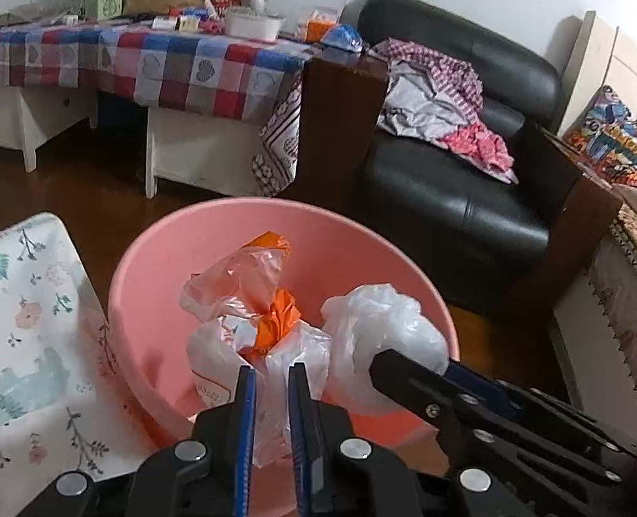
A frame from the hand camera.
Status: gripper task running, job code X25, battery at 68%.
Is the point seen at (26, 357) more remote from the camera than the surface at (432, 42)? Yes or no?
no
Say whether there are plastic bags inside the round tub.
Yes, there are plastic bags in the tub.
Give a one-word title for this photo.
Tidying
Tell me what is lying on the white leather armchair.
The armchair is black; crumpled cloth.
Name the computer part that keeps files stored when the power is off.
The storage drive, such as an SSD.
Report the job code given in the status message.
X25
